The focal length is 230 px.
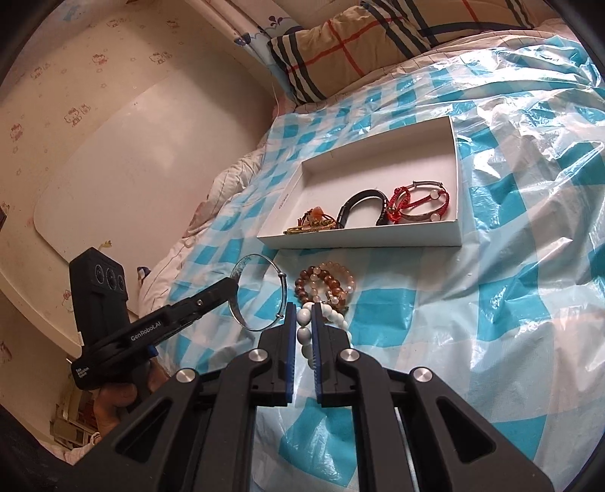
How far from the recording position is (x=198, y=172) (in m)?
0.866

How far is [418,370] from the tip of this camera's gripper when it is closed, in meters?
0.076

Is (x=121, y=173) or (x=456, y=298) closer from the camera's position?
(x=456, y=298)

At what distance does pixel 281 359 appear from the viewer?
0.078m

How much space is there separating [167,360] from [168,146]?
81.8 cm

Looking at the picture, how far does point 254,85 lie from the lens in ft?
3.490

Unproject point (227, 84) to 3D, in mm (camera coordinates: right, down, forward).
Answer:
(-408, -898, 945)

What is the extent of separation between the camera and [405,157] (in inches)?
11.10

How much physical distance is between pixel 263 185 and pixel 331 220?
35.0 cm

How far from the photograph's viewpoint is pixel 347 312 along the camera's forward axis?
20.8 centimetres

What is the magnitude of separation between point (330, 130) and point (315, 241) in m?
0.460

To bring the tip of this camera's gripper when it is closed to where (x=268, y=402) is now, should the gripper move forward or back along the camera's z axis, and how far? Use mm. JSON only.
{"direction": "back", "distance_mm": 66}

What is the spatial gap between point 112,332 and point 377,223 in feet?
0.910

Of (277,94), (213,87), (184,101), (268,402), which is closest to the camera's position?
(268,402)

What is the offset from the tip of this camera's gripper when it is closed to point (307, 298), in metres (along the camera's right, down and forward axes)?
(0.003, 0.012, 0.125)

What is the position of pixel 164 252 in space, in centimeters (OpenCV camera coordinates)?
(-51.9, -0.6, 75.7)

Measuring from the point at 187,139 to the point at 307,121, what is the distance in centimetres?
52.2

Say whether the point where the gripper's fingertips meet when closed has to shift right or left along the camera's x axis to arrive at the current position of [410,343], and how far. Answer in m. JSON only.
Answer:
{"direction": "right", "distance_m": 0.074}

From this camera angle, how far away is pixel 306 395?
0.147 metres

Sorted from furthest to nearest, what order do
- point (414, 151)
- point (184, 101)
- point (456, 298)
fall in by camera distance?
1. point (184, 101)
2. point (414, 151)
3. point (456, 298)

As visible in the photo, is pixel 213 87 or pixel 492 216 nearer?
pixel 492 216

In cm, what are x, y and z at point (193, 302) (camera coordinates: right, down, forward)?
(-8.9, 3.9, 17.0)

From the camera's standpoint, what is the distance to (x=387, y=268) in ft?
0.694

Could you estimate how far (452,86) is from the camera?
1.022 ft

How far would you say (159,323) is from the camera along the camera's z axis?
133 mm

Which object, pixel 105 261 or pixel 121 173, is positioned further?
pixel 121 173

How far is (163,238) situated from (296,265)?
2.261 feet
